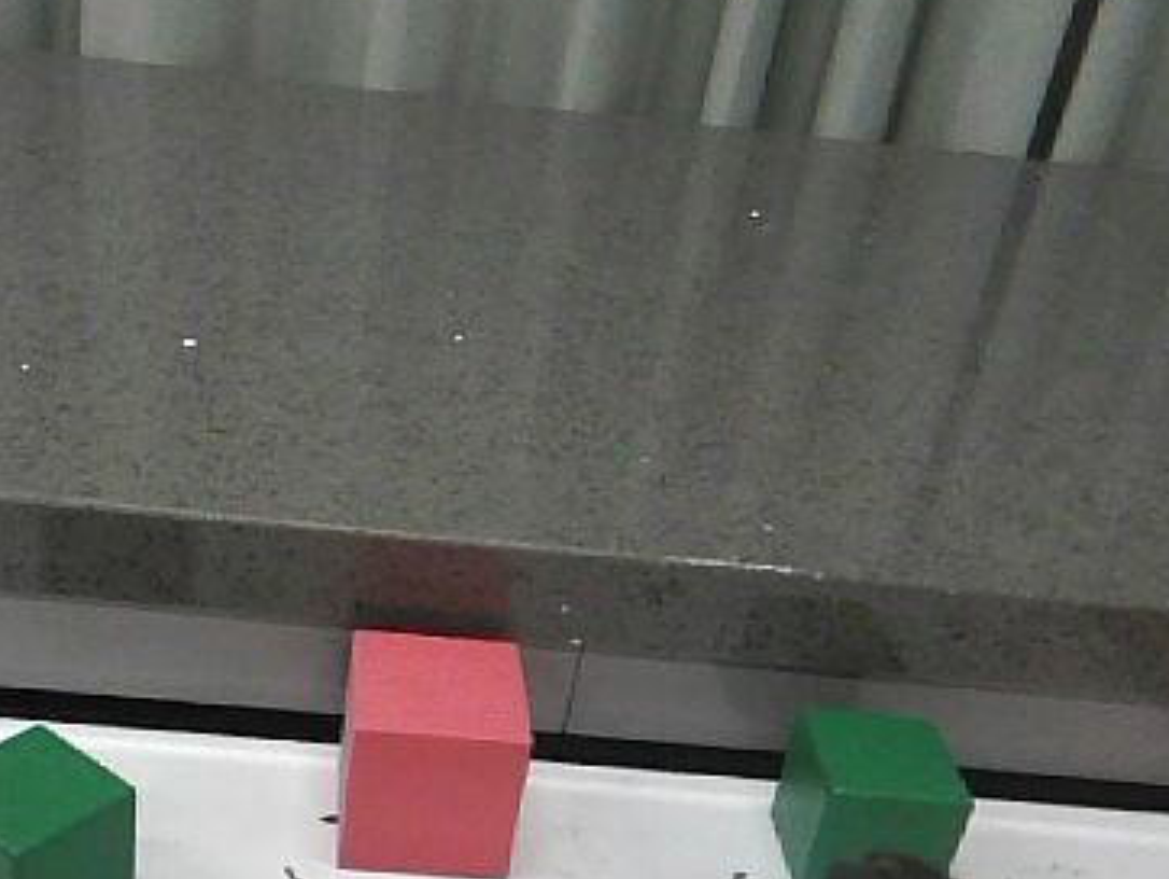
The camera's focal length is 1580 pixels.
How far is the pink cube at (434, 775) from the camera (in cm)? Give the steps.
Actual size ~ 8.0 cm
Opposite edges: (428, 870), (444, 638)
Size in pixels = sqrt((444 - 428)**2 + (870 - 638)**2) = 233 px
Distance from the camera = focal length * actual size / size in pixels = 1580 * 8.0 / 233 = 54.2 cm
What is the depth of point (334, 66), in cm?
111.4
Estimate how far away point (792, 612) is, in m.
0.568
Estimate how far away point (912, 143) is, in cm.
115.4
